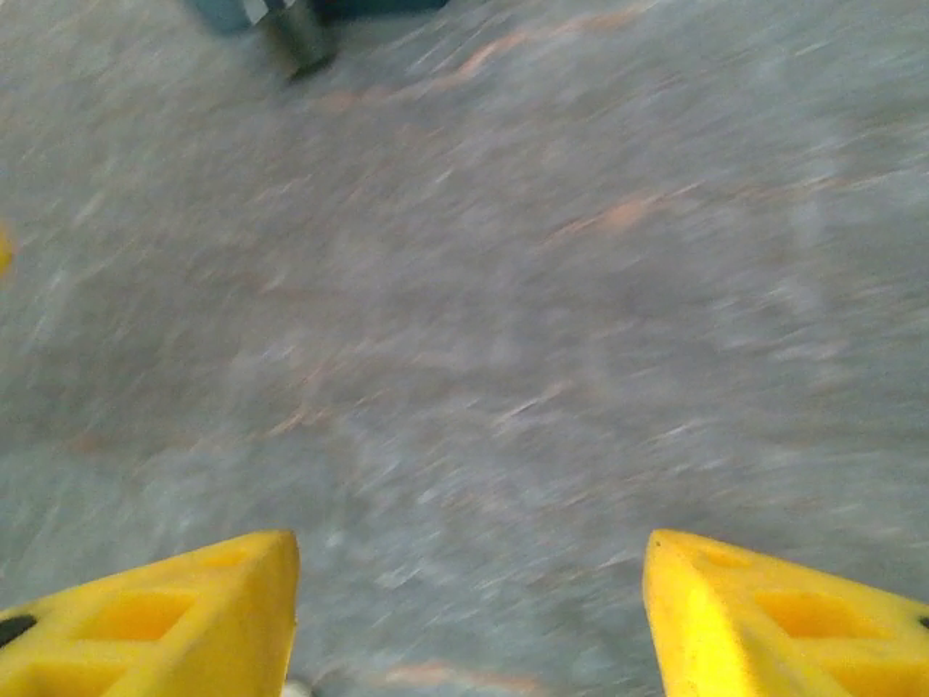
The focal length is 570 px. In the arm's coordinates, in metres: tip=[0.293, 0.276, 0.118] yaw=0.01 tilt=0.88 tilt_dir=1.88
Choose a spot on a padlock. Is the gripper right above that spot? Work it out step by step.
Padlock: at (298, 37)
Spot straight below the gripper: (579, 561)
Error right in the picture ≈ -0.120 m
Error up in the picture ≈ 0.249 m
Picture right, in the arm's axes = (cos(yaw), sin(yaw)) = (cos(0.01), sin(0.01)) = (1.000, 0.010)
Picture up, in the arm's axes = (-sin(yaw), cos(yaw)) = (-0.010, 1.000)
Move = error right × picture right + error up × picture up = -0.120 × (1.000, 0.010) + 0.249 × (-0.010, 1.000) = (-0.122, 0.248) m
Goal = tip + move = (0.293, 0.276) + (-0.122, 0.248) = (0.171, 0.524) m
Distance to move = √((-0.122)² + 0.248²) = 0.276 m
Lined up (within 0.02 m)? 0.276 ≥ 0.02, so no
